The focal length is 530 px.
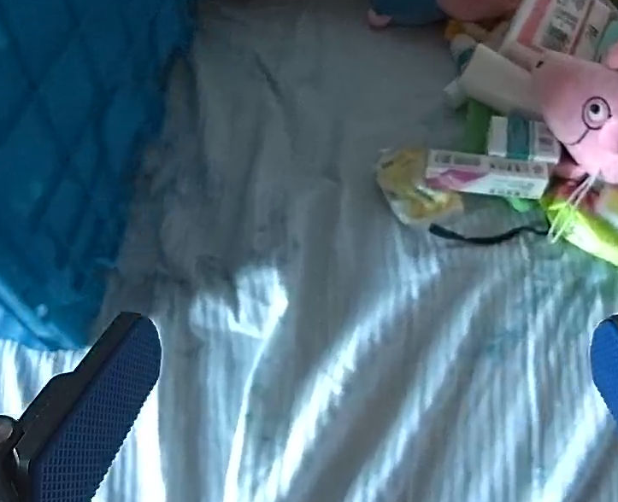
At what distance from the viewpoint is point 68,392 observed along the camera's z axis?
0.280 feet

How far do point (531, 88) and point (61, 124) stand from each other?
0.33 meters

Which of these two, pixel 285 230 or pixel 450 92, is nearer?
pixel 285 230

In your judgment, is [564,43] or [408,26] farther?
[408,26]

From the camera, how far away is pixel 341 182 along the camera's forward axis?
0.44 m

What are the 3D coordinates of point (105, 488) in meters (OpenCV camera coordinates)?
(-0.140, 0.164, 0.314)

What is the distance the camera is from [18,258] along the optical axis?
237mm

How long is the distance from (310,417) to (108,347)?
0.828 ft

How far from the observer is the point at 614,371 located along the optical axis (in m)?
0.09

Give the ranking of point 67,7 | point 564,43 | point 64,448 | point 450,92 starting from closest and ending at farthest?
point 64,448 < point 67,7 < point 564,43 < point 450,92

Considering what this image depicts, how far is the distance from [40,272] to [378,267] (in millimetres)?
239

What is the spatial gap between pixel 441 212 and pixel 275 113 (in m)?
0.20

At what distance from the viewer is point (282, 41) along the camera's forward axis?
0.58 m

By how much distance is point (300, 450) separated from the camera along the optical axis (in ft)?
1.05

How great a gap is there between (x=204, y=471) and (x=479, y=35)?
0.48 meters

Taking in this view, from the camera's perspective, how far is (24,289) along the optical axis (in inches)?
9.70

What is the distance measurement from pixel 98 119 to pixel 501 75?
306 millimetres

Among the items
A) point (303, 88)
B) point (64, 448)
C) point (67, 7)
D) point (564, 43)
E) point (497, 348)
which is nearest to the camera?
point (64, 448)

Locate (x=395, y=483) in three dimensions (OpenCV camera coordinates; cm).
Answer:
(4.8, 14.5, 30.1)

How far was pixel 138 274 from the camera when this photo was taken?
413 mm

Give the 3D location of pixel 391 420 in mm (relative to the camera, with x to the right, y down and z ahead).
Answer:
(50, 110, 325)

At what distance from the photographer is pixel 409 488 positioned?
299 millimetres

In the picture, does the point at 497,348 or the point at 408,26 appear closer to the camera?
the point at 497,348
